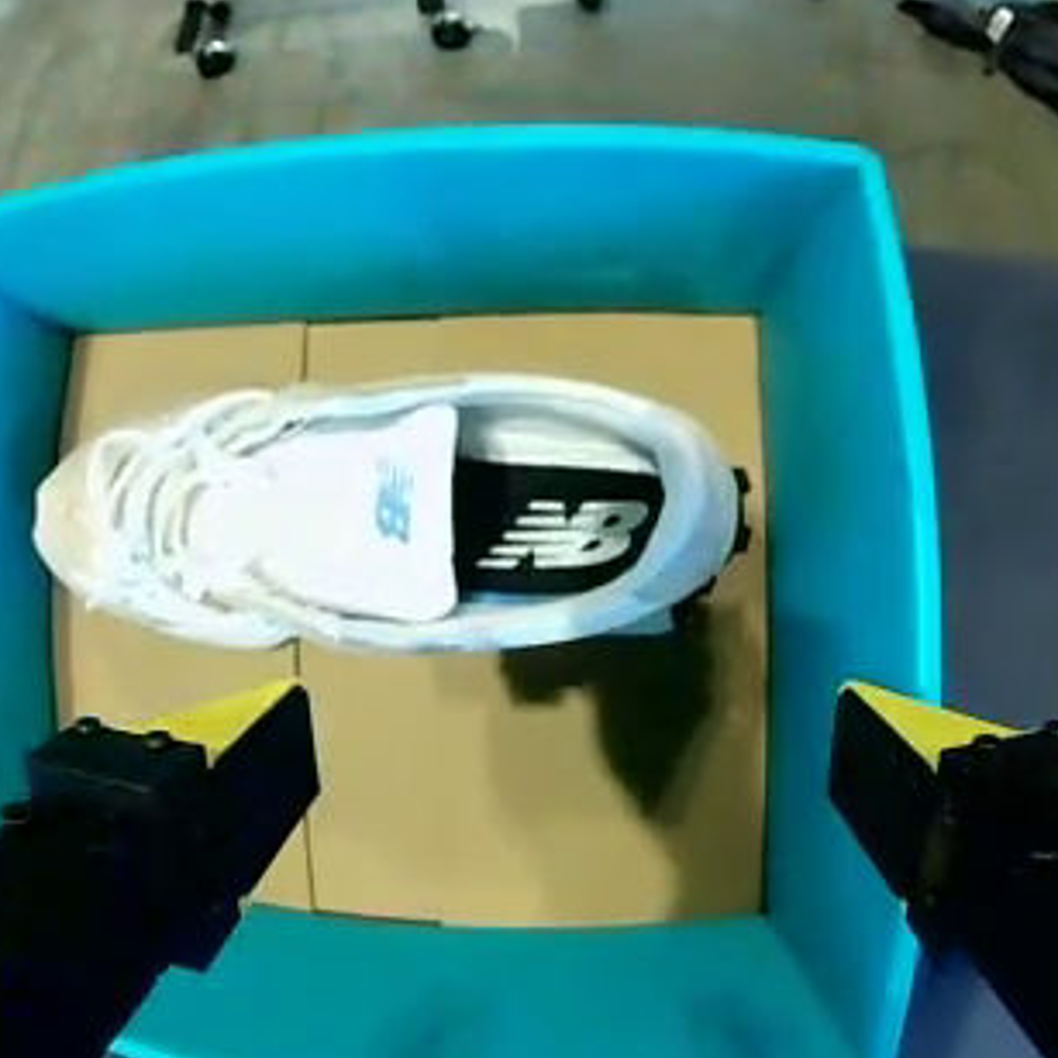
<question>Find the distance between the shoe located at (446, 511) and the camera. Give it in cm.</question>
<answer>20.4 centimeters, roughly.</answer>
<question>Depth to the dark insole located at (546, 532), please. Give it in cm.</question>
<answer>26.3 centimeters or so.</answer>
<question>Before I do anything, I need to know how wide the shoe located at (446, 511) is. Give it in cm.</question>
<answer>About 8.2 centimeters, judging by the image.</answer>
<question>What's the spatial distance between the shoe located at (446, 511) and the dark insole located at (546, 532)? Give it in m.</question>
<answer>Somewhere around 0.066 meters.</answer>
